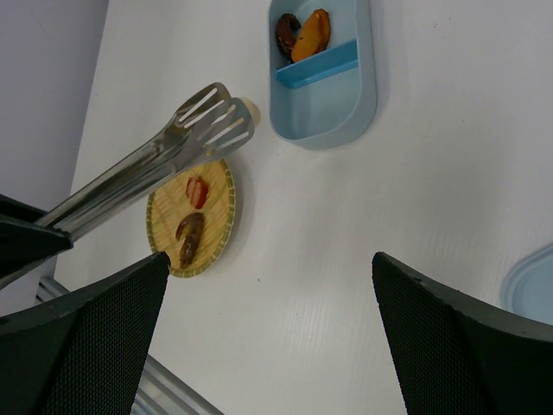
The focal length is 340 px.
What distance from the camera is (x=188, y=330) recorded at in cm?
44.8

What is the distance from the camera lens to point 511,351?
0.063 m

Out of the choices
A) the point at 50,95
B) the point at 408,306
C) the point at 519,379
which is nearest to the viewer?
the point at 519,379

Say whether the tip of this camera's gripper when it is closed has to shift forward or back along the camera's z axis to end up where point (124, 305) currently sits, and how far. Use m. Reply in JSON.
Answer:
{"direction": "back", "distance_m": 0.044}

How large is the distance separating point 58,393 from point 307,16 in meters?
0.414

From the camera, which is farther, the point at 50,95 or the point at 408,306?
the point at 50,95

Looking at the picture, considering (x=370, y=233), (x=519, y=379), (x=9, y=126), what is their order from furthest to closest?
(x=9, y=126) → (x=370, y=233) → (x=519, y=379)

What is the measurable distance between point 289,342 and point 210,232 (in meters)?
0.165

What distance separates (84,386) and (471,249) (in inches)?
10.65

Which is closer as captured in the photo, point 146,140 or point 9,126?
point 146,140

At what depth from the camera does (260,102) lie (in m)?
0.419

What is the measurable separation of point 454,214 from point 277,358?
0.743ft

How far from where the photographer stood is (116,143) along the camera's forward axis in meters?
0.633

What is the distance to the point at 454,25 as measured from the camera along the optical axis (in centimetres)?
29.1

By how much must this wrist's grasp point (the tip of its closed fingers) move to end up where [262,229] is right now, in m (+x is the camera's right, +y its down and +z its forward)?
(-0.013, 0.002, 0.244)

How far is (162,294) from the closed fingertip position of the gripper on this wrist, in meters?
0.047

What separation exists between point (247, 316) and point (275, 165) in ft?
0.580

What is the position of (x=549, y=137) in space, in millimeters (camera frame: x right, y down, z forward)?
(198, -53, 243)

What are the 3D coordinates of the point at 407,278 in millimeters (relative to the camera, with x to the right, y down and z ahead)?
(43, 23, 111)

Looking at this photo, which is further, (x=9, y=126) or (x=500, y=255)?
(x=9, y=126)

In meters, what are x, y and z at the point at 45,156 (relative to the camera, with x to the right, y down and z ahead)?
(-0.513, -0.119, 0.744)

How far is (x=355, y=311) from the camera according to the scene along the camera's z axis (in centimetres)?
31.4

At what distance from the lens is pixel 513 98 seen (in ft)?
0.849

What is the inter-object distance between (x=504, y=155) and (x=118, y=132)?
60.9 centimetres

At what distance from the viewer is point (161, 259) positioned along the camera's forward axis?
139mm

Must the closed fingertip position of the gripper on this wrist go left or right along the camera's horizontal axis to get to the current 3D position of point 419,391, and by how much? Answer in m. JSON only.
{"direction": "right", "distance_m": 0.047}

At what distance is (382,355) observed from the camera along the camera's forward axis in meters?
0.294
